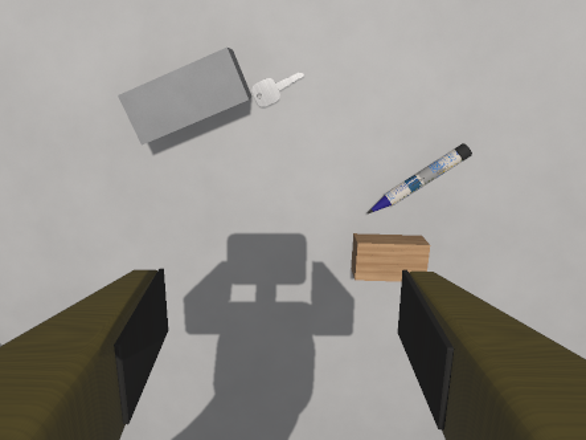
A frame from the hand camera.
Distance from the claw tips to the key is estimated at 260 mm.
To grasp the marker, the jaws have to slide right.
The picture puts the block at pixel [185, 96] at a depth of 321 mm.
With respect to the gripper tips, the lateral displacement of the block at pixel [185, 96] is 66 mm to the left.
Your fingertips get to the surface at [142, 115] if you move the hand 97 mm to the left, 20 mm up and 220 mm forward.
To bring the tool in line with the block at pixel [388, 256], nudge it right.
